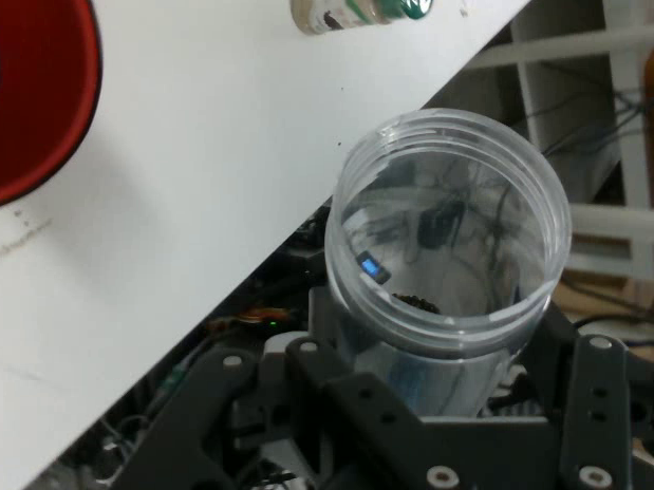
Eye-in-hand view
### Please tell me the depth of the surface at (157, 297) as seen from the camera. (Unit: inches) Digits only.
16.9

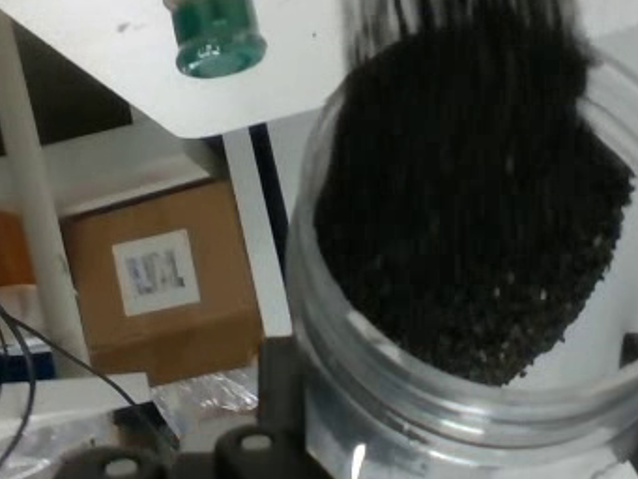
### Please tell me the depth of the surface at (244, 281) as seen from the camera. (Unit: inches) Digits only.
55.3

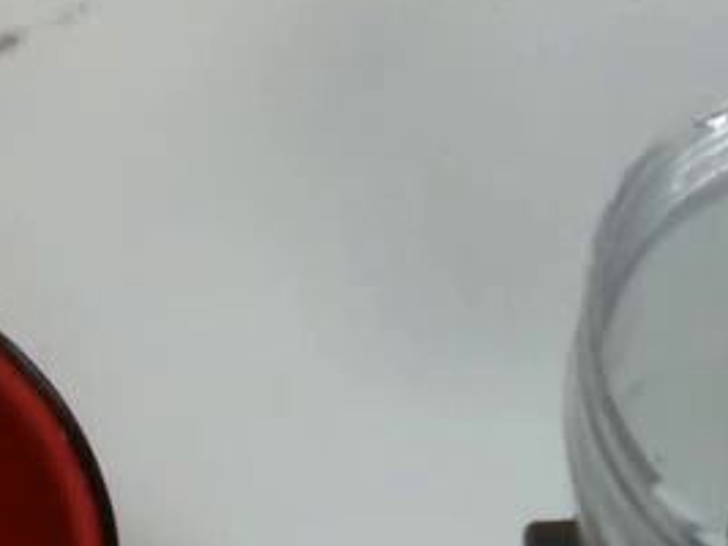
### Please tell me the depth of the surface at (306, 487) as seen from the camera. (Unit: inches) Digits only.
17.9

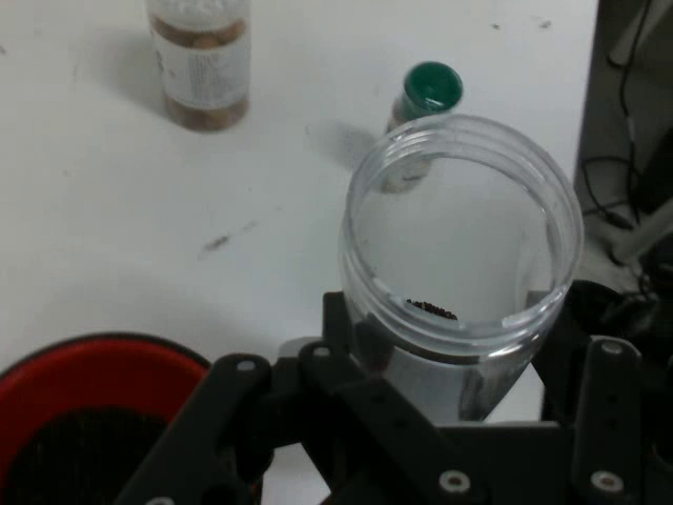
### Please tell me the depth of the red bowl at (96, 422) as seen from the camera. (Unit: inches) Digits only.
14.4

